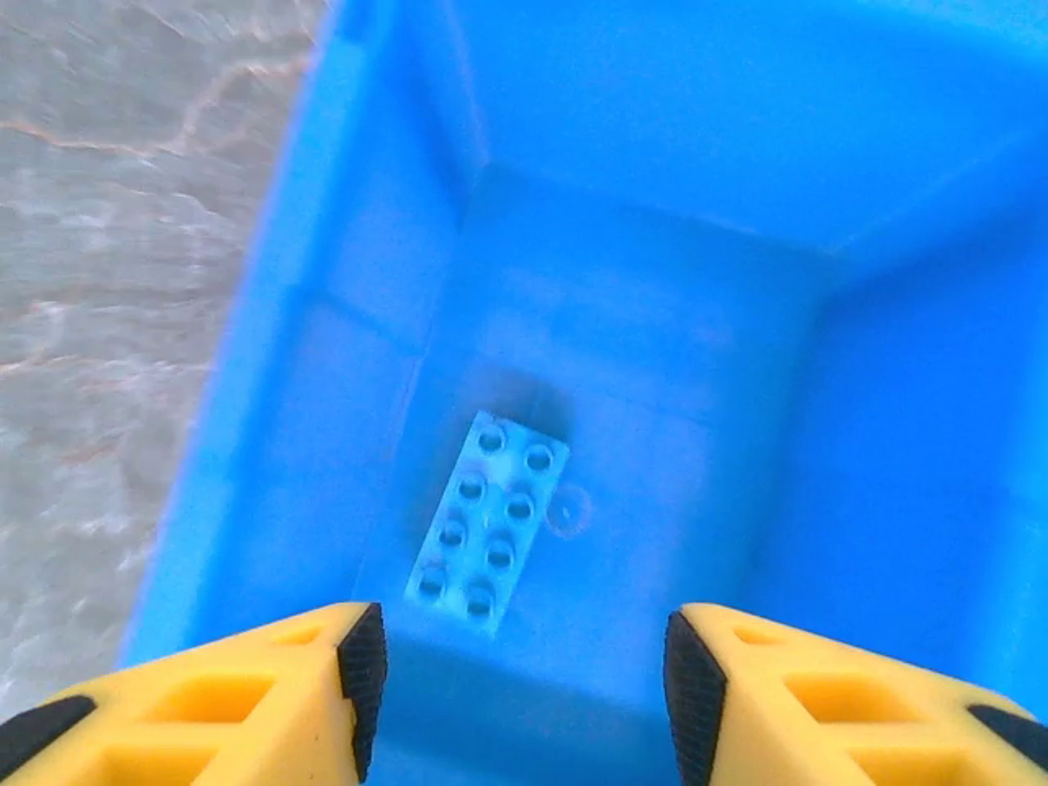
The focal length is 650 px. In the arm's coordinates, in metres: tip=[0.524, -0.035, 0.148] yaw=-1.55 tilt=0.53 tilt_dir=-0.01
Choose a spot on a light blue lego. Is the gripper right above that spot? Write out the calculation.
Light blue lego: at (503, 482)
Going straight down, the gripper lands at: (522, 535)
Offset right in the picture ≈ -0.006 m
Offset up in the picture ≈ 0.016 m
Picture right, in the arm's axes = (cos(yaw), sin(yaw)) = (cos(-1.55), sin(-1.55)) = (0.021, -1.000)
Picture up, in the arm's axes = (-sin(yaw), cos(yaw)) = (1.000, 0.021)
Move = offset right · picture right + offset up · picture up = -0.006 · (0.021, -1.000) + 0.016 · (1.000, 0.021) = (0.016, 0.006) m
New position = tip + move = (0.524, -0.035) + (0.016, 0.006) = (0.540, -0.029) m
Distance to move = √(0.016² + 0.006²) = 0.017 m
Lined up (within 0.02 m)? 0.017 < 0.02, so yes
